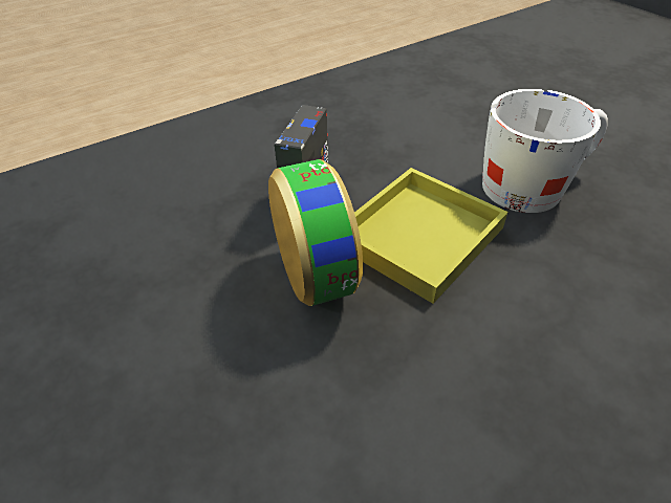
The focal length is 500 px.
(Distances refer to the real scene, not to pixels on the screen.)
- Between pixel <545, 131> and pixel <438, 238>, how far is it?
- 13.2 centimetres.
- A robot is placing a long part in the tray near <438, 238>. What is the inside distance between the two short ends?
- 8.7 centimetres.
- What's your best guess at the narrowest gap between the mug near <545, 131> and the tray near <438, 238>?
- 2.0 centimetres.
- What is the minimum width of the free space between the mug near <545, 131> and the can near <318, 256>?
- 13.1 centimetres.
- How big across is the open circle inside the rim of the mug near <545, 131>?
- 6.8 centimetres.
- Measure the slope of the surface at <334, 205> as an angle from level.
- 31 degrees.
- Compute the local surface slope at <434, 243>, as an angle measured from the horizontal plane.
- 0 degrees.
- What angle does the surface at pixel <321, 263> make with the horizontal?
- 70 degrees.
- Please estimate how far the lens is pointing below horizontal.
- 45 degrees.
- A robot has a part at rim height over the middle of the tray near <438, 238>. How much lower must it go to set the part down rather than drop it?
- 1.2 centimetres.
